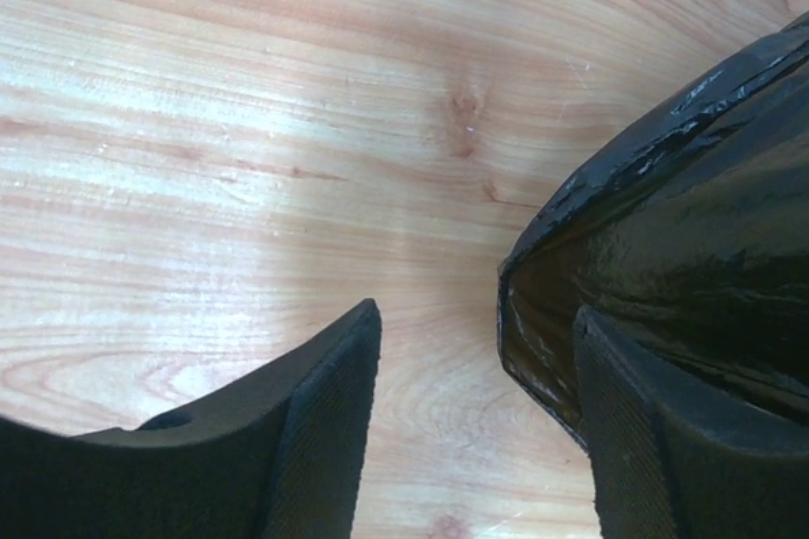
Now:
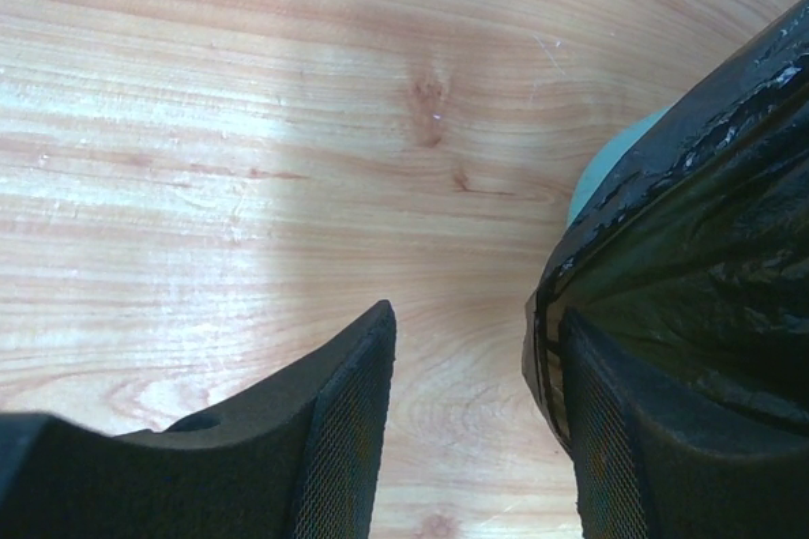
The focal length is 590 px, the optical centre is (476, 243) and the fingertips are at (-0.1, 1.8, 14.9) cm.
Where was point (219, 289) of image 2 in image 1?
[256, 281]
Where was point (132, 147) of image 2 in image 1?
[185, 141]
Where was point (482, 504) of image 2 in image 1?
[493, 508]
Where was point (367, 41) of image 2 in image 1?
[409, 55]
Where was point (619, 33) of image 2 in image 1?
[645, 60]
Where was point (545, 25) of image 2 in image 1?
[576, 49]
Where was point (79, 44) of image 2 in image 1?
[144, 43]
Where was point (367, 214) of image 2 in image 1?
[400, 218]
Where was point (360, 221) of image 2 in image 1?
[393, 224]
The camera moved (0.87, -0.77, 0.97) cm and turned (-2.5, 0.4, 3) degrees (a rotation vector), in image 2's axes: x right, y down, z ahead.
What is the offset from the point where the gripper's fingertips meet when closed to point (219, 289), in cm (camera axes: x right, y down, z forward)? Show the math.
Match in image 1: (256, 281)
Lens distortion: small
Without the rotation = (256, 281) rotated by (2.5, -0.4, -3) degrees = (253, 267)
Disparity in x = 253 − 219 = 34 px
Pixels from centre = 253 − 476 = -223 px
Depth = (focal length × move right − pixels from centre × move ahead) / disparity = (590 × 0.87 − (-223) × 0.97) / 34 = (513.3 − (-216.31)) / 34 = 729.61 / 34 = 21.5 cm
Right of the camera = (x − centre x) × depth / focal length = (219 − 476) × 21.5 / 590 = -9.4 cm
Down from the camera = (y − centre y) × depth / focal length = (289 − 243) × 21.5 / 590 = 1.7 cm
From the fingertips = (right, down, depth) − fingertips = (-9.4, 1.7, 21.5) − (-0.1, 1.8, 14.9) = (-9.3, -0.1, 6.6) cm
Would the fingertips close on that exact spot? no
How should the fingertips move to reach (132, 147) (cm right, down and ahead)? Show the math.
Match in image 1: (185, 141)
Lens distortion: small
Without the rotation = (185, 141) rotated by (2.5, -0.4, -3) degrees = (172, 130)
Disparity in x = 172 − 132 = 40 px
Pixels from centre = 172 − 476 = -304 px
Depth = (focal length × move right − pixels from centre × move ahead) / disparity = (590 × 0.87 − (-304) × 0.97) / 40 = (513.3 − (-294.88)) / 40 = 808.18 / 40 = 20.2 cm
Right of the camera = (x − centre x) × depth / focal length = (132 − 476) × 20.2 / 590 = -11.8 cm
Down from the camera = (y − centre y) × depth / focal length = (147 − 243) × 20.2 / 590 = -3.3 cm
From the fingertips = (right, down, depth) − fingertips = (-11.8, -3.3, 20.2) − (-0.1, 1.8, 14.9) = (-11.7, -5.1, 5.3) cm
Would the fingertips close on that exact spot? no
